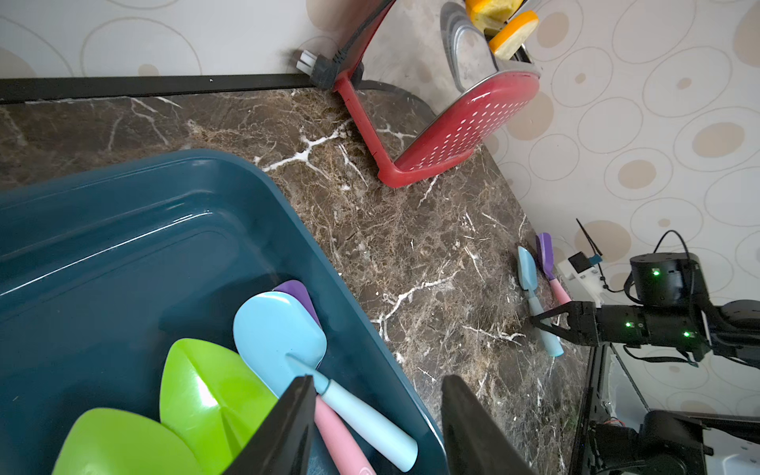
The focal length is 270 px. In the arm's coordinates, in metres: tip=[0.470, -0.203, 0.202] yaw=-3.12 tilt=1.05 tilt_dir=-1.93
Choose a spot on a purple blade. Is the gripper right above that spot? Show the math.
Purple blade: pixel (295, 290)
Going straight down, the gripper lands at: (267, 383)
Gap right in the picture ~ 0.011 m
Gap up in the picture ~ 0.075 m
Picture right, in the arm's axes = (cos(yaw), sin(yaw)) = (cos(-3.12), sin(-3.12)) = (-1.000, -0.022)
Picture up, in the arm's axes = (-sin(yaw), cos(yaw)) = (0.022, -1.000)
Move = gap right * picture right + gap up * picture up = 0.011 * (-1.000, -0.022) + 0.075 * (0.022, -1.000) = (-0.009, -0.075) m
Goal = tip + move = (0.470, -0.203) + (-0.009, -0.075) = (0.461, -0.278) m
Distance to move = sqrt((-0.009)**2 + (-0.075)**2) = 0.076 m
Lined up (within 0.02 m)? 0.076 >= 0.02, so no
